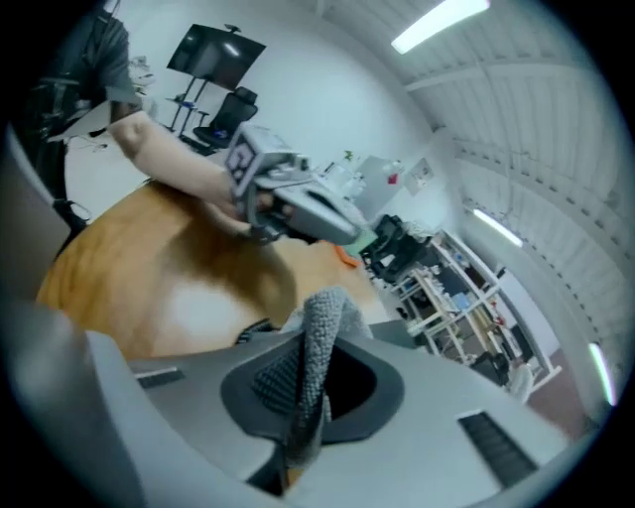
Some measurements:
What distance is the spot at pixel column 401, row 209 from the camera at in m? Round it.
=> 2.48 metres.
Would you say the cloth at column 317, row 342 sits under 0.036 metres away from the camera? Answer yes or no.
=> No.
Estimate depth: the spot at pixel column 264, row 118. In m, please. Round it.
=> 1.55 metres.
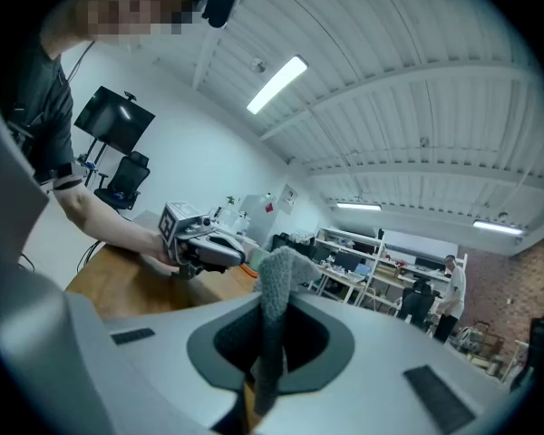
What distance is the spot at pixel column 234, row 175 from the camera at in m? Round it.
=> 2.43 metres.
Would you say the spot at pixel column 250, row 237 sits under 4.5 metres away from the camera? Answer yes or no.
=> Yes.
Estimate depth: the spot at pixel column 374, row 300. In m, please. Round it.
=> 2.24 metres.
